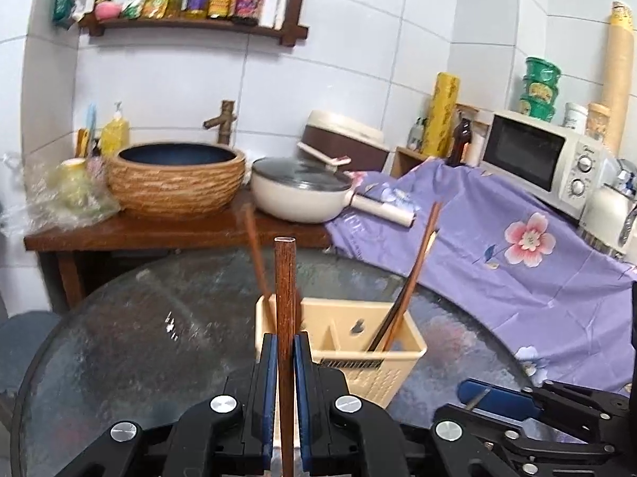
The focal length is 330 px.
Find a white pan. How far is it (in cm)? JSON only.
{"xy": [292, 189], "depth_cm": 78.2}
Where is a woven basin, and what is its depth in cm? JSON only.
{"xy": [157, 180], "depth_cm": 67.6}
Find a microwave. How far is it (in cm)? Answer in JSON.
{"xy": [551, 161], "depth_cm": 71.0}
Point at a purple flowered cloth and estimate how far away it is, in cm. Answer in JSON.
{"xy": [509, 261], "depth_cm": 75.2}
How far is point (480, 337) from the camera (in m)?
0.53
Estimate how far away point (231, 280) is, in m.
0.59
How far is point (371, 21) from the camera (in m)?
0.99
